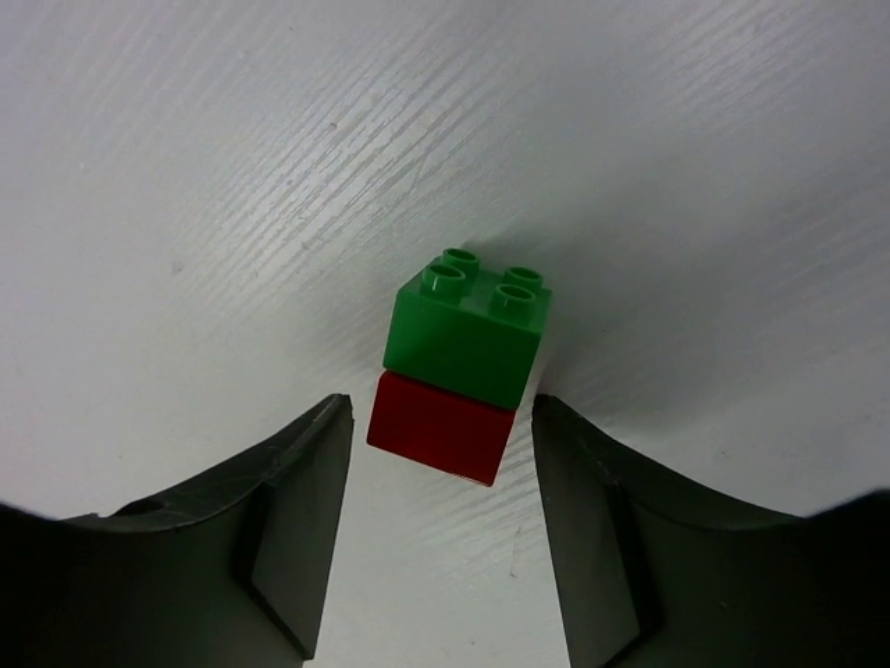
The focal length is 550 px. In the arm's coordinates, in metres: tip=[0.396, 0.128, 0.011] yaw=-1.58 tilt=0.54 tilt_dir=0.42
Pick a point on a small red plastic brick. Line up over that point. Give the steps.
Small red plastic brick: pixel (449, 432)
Spot straight below the gripper: (440, 408)
Gap right in the image ~ 0.009 m
Gap up in the image ~ 0.008 m (measured in the arm's xy plane; from this camera angle, the point appears below the landing spot)
Image right, in the arm's axes = (cos(yaw), sin(yaw)) = (cos(-1.58), sin(-1.58)) = (-0.009, -1.000)
Image up, in the arm's axes = (-sin(yaw), cos(yaw)) = (1.000, -0.009)
Move = gap right * image right + gap up * image up = 0.009 * (-0.009, -1.000) + 0.008 * (1.000, -0.009) = (0.008, -0.009) m
New position = tip + move = (0.396, 0.128) + (0.008, -0.009) = (0.404, 0.119) m
Distance to move = sqrt(0.008**2 + (-0.009)**2) = 0.012 m
Lined up already (within 0.02 m)? 0.012 < 0.02, so yes
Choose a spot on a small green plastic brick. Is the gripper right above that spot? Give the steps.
Small green plastic brick: pixel (467, 323)
Spot straight below the gripper: (440, 408)
Gap right in the image ~ 0.013 m
Gap up in the image ~ 0.033 m
Image right, in the arm's axes = (cos(yaw), sin(yaw)) = (cos(-1.58), sin(-1.58)) = (-0.009, -1.000)
Image up, in the arm's axes = (-sin(yaw), cos(yaw)) = (1.000, -0.009)
Move = gap right * image right + gap up * image up = 0.013 * (-0.009, -1.000) + 0.033 * (1.000, -0.009) = (0.033, -0.013) m
New position = tip + move = (0.396, 0.128) + (0.033, -0.013) = (0.429, 0.115) m
Distance to move = sqrt(0.033**2 + (-0.013)**2) = 0.035 m
Lined up (within 0.02 m)? 0.035 >= 0.02, so no
